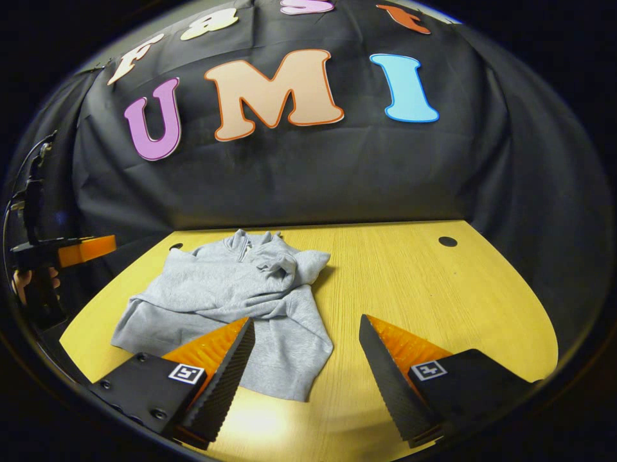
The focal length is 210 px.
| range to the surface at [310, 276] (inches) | 14.0 |
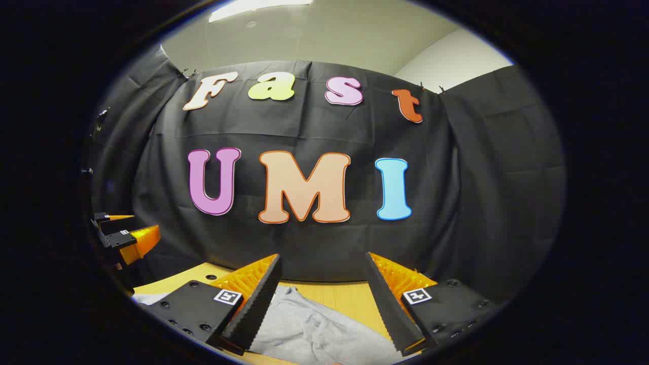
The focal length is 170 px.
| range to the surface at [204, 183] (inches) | 21.6 |
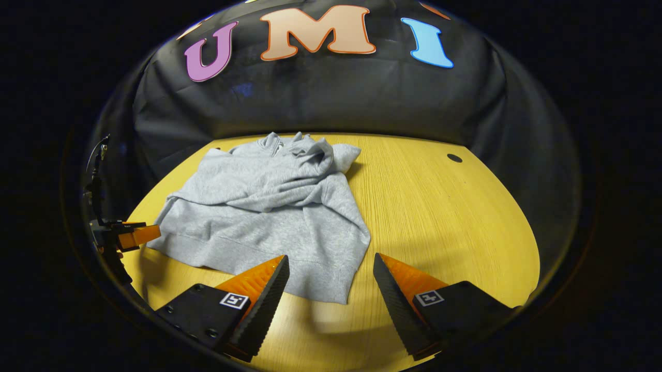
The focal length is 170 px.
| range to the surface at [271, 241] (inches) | 8.3 |
